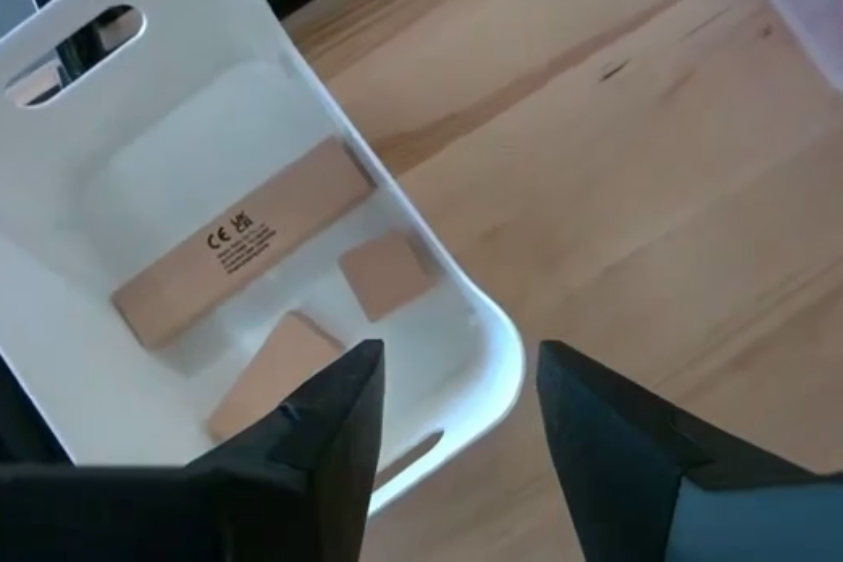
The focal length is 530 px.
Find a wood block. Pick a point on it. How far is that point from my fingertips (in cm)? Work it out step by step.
Where the fingertips would meet: pixel (470, 368), depth ~ 11.0 cm
Wood block: pixel (297, 351), depth ~ 23.2 cm
Forward = object depth - fingertip depth = 23.2 - 11.0 = 12.2 cm
Right of the fingertips ~ -6.5 cm
Down from the fingertips ~ 1.4 cm
Distance = sqrt(forward**2 + right**2 + down**2) = sqrt(12.2**2 + (-6.5)**2 + 1.4**2) = 13.9 cm
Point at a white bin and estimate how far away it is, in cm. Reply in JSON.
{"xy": [57, 189], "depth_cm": 23.6}
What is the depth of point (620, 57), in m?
0.243
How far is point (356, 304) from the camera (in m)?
0.241
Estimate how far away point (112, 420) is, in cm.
18.4
